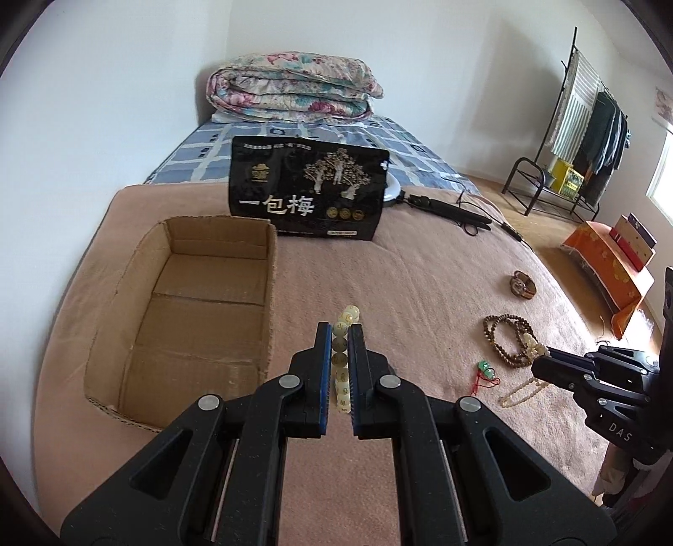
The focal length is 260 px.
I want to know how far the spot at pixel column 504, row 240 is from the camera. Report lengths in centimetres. 53.2 centimetres
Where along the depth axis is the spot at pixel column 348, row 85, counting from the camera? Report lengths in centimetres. 87.7 centimetres
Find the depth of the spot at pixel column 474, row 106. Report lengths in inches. 56.6 inches
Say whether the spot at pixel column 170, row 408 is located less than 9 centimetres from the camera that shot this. no
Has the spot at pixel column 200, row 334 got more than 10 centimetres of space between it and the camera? yes
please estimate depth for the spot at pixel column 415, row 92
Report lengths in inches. 53.4 inches
